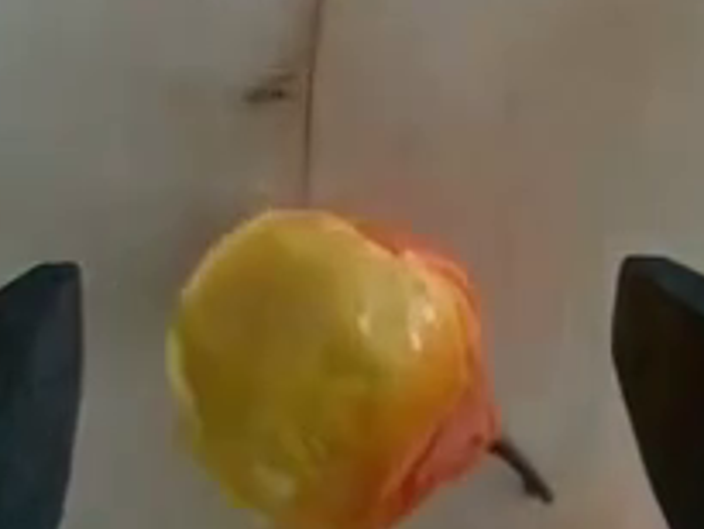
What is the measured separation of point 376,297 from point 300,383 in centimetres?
1.0

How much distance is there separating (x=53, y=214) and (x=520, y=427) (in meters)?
0.057

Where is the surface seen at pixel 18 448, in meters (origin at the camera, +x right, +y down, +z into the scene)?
(-0.026, 0.014, 0.086)

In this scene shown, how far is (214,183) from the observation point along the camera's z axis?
0.118m

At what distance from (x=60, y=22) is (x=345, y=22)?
2.9cm

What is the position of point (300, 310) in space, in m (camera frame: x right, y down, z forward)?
(-0.005, 0.004, 0.102)

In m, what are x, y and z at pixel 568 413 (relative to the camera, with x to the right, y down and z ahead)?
(0.024, 0.016, 0.130)

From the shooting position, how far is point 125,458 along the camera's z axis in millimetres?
125

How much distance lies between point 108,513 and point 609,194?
0.065 meters

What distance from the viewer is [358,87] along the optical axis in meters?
0.116

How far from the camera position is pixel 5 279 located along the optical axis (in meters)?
0.118

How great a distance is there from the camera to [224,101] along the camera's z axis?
0.115 m

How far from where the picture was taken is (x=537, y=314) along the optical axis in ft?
0.413

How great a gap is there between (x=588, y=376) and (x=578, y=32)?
3.8cm

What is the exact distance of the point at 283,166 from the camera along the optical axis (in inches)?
4.64

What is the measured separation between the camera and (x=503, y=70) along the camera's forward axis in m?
0.118

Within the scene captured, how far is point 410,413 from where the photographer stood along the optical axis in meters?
0.103
